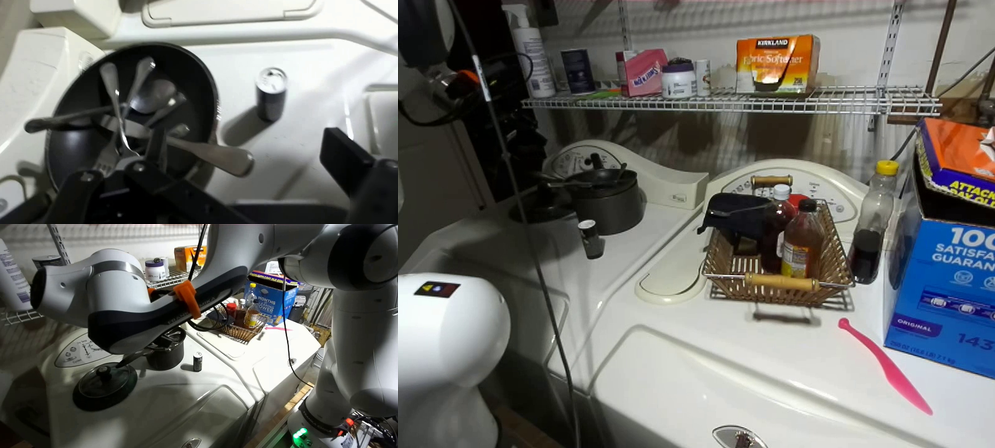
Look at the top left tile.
Q1. Estimate the camera's range to the small can near 271,96.
A1. 0.348 meters

Q2. Not the pixel distance, the real one: how far is the fork near 106,161 from the small can near 271,96?
A2. 0.206 meters

Q3. gripper aperture needed for the small can near 271,96?
A3. 0.035 meters

Q4. Please report the distance between the lens and the dark round pot near 194,78.
A4. 0.326 meters

